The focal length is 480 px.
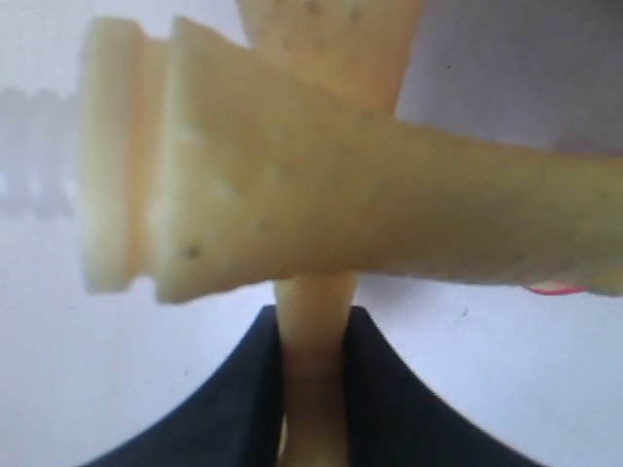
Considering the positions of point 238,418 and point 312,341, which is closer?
point 238,418

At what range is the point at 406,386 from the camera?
8.1 cm

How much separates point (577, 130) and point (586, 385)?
3.26 inches

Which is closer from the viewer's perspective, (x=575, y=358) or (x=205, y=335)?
(x=575, y=358)

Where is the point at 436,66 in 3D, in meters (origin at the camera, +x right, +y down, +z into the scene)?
(0.038, -0.044, 0.145)

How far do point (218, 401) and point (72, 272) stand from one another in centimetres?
17.1

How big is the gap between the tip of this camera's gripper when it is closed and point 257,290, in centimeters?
7.3

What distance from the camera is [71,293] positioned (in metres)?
0.223

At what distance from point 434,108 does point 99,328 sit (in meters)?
0.177

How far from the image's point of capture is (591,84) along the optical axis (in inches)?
5.24

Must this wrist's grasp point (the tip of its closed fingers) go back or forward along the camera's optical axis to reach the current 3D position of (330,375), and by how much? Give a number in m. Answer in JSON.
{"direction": "back", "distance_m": 0.022}

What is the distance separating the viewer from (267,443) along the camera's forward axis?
0.081 meters

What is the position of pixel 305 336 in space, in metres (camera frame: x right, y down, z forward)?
(-0.001, 0.025, 0.095)

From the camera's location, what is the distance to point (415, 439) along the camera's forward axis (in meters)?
0.065

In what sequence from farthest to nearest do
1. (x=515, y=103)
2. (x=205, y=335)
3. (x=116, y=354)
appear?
1. (x=116, y=354)
2. (x=205, y=335)
3. (x=515, y=103)

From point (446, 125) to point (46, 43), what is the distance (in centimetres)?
15.5

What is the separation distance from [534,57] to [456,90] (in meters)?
0.022

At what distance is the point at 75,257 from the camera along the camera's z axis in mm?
215

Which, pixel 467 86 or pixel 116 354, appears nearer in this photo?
pixel 467 86

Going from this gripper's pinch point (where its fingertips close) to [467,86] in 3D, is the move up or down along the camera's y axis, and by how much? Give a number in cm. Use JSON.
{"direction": "up", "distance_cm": 6.9}

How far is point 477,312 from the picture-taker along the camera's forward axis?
0.162 m

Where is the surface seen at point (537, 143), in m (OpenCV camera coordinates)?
(0.067, -0.020, 0.142)

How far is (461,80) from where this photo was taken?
0.144m

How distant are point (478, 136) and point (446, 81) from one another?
0.064ft

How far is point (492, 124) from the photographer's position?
0.144 meters

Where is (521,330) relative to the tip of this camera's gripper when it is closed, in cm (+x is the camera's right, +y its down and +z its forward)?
(6.8, 0.7, 3.9)

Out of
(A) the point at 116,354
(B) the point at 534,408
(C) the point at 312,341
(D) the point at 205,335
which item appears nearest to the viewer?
(C) the point at 312,341
